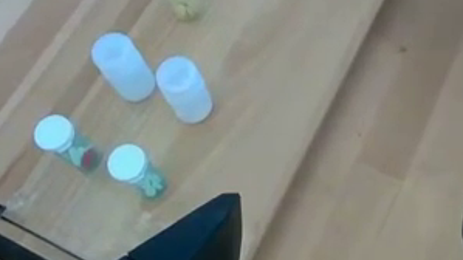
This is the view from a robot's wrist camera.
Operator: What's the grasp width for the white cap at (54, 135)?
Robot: 2.8 centimetres.
